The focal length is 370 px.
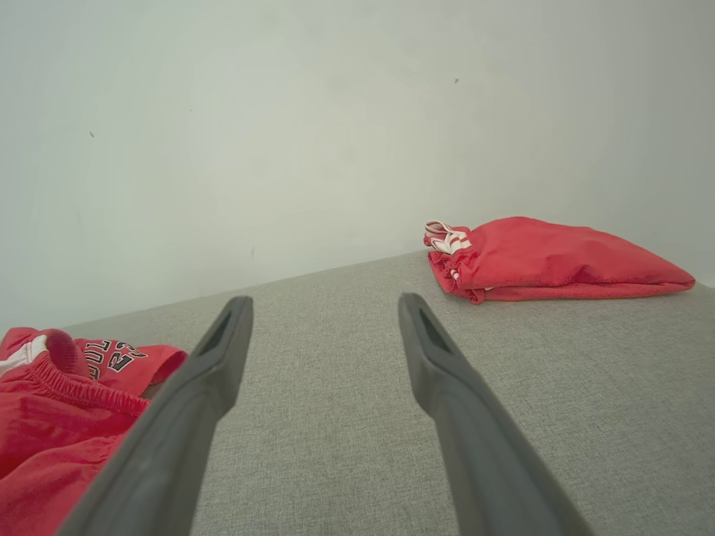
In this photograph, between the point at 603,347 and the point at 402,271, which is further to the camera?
the point at 402,271

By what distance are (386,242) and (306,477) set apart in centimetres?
49.0

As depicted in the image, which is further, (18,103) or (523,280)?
(18,103)

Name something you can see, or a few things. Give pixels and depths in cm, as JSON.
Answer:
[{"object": "gathered elastic waistband", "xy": [85, 391], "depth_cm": 23.9}]

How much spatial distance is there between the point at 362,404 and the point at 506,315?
0.154m

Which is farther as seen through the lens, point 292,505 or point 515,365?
point 515,365

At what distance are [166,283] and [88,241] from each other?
5.78 inches

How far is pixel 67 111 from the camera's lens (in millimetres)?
548

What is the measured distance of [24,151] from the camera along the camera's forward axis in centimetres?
56.1

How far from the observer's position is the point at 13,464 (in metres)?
0.189

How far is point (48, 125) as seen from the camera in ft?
1.813

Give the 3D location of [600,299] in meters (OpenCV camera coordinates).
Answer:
(0.212, 0.028, 0.324)

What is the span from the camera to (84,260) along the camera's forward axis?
0.626 m

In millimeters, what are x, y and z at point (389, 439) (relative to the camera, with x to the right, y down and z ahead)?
(20, 108, 224)

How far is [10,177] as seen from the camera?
571 mm

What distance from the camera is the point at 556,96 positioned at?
59.9cm

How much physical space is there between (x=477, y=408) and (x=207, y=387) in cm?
5.6

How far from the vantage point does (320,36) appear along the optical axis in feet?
1.797
